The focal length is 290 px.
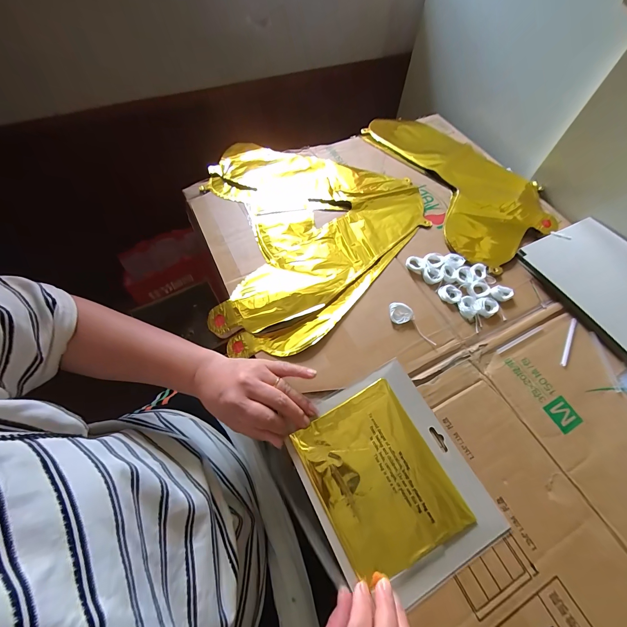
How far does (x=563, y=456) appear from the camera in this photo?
12.86 inches

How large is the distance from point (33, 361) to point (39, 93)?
697mm

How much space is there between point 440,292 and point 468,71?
3.255 ft

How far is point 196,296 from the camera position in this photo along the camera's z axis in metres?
0.988

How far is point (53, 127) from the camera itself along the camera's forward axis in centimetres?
74.1

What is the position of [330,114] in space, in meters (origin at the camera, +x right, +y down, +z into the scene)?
(0.058, -0.698, 1.036)

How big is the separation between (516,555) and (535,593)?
0.029 metres

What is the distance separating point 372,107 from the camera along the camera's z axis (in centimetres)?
104.9

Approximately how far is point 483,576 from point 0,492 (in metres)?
0.384

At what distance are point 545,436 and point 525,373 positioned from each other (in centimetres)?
7.4

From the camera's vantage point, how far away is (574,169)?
21.13 inches

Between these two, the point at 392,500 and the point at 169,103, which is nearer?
the point at 392,500

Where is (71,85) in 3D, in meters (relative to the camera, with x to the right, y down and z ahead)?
(-0.511, -0.481, 0.621)

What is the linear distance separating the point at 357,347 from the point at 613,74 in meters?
0.548

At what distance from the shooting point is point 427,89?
0.969 m

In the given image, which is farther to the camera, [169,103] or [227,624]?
[169,103]

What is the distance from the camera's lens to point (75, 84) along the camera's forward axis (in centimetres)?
61.8

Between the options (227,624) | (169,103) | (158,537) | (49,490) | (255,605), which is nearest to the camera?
(49,490)

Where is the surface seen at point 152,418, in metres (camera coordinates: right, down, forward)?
(-0.229, 0.149, 0.420)

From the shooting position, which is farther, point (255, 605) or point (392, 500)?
point (255, 605)

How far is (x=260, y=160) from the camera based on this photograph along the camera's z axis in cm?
56.0

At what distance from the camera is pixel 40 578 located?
0.535 feet

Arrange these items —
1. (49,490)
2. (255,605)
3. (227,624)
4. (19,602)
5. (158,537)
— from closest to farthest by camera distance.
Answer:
1. (19,602)
2. (49,490)
3. (158,537)
4. (227,624)
5. (255,605)
